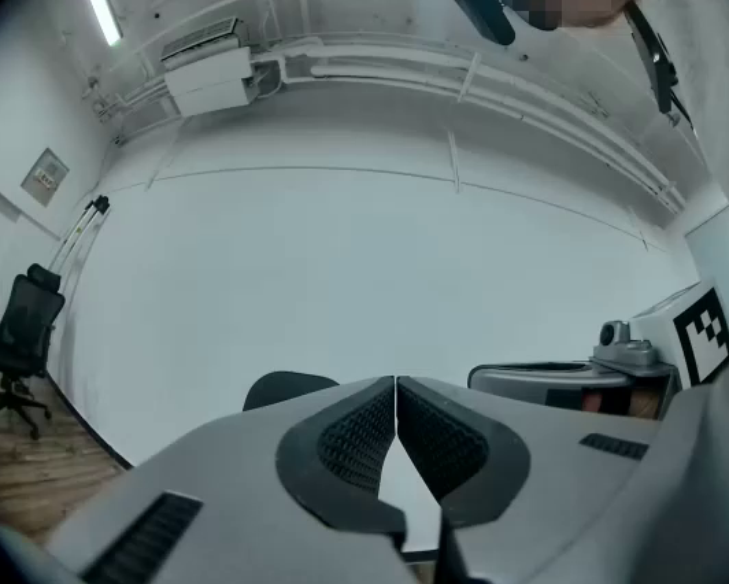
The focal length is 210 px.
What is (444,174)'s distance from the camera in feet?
4.02

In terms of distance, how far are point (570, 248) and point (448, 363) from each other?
127.1cm

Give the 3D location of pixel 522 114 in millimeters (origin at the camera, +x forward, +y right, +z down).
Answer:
(1026, 1234, -1441)

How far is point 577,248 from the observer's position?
40.78 inches

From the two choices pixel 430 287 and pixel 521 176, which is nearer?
pixel 430 287

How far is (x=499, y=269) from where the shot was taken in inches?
39.82

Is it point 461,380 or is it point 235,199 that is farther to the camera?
point 235,199

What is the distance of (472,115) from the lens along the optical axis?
1463 mm

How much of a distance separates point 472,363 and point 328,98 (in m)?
2.53

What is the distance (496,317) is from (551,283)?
0.51 meters

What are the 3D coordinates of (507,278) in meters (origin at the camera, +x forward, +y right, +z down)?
(0.992, 0.800, -0.065)

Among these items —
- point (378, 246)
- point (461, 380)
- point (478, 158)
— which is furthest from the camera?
point (478, 158)

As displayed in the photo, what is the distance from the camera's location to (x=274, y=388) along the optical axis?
0.84 metres

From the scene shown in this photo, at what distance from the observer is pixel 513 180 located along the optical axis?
3.975ft

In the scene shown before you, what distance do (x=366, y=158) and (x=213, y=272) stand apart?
1.22 meters

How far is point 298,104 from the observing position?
1.55 metres

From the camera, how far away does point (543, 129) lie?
3.465 feet

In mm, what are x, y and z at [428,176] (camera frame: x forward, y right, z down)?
(1224, 415, -784)

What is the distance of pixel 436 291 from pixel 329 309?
1.739 feet

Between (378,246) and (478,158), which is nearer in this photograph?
(378,246)

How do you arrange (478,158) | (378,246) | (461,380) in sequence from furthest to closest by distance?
(478,158) → (378,246) → (461,380)

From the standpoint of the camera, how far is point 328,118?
4.778 ft

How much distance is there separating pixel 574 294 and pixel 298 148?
7.285ft
